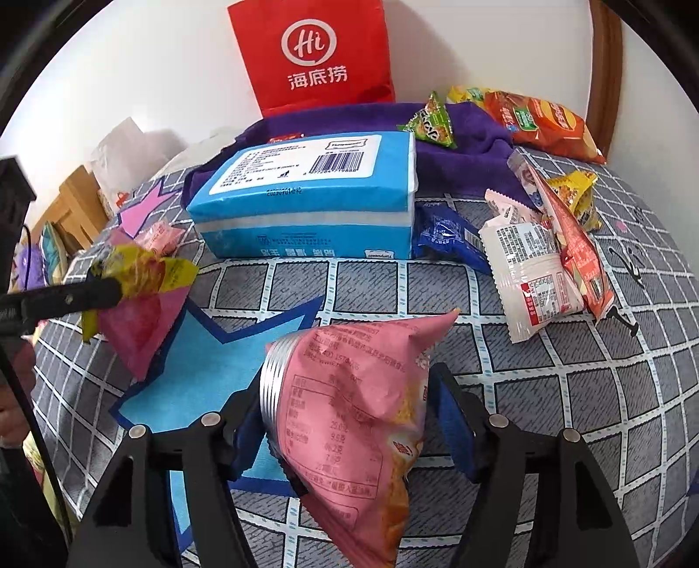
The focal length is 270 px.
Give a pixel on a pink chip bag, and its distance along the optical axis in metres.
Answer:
(349,415), 0.074 metres

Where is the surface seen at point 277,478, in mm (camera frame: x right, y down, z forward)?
(-34, 81, 97)

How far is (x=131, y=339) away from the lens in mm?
122

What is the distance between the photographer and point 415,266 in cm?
16.0

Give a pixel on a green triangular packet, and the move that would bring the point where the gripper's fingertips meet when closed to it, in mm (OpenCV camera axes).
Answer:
(430, 121), offset (84, -233, 116)

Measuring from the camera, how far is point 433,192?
211 millimetres

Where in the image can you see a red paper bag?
(314, 53)

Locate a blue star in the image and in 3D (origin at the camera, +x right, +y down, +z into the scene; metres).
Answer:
(206, 363), at (-0.087, 0.039, 0.138)

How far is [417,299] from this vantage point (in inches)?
5.88

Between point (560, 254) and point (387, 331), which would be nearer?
point (387, 331)

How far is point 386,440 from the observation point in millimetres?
75

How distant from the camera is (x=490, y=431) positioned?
0.066m

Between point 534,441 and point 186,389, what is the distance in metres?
0.168

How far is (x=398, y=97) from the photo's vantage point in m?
0.411

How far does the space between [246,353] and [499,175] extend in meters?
0.228

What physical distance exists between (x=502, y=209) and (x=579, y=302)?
3.25 inches

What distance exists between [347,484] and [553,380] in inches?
4.37

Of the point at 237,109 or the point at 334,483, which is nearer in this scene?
the point at 334,483

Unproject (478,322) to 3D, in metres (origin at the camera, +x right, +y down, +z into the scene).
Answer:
(0.067, 0.014, 0.135)

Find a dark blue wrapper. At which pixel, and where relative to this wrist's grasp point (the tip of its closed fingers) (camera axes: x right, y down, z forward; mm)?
(451, 235), offset (55, -72, 18)

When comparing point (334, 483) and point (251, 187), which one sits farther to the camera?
point (251, 187)

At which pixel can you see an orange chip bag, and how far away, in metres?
[546,125], 0.239 metres

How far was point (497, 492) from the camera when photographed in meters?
0.044
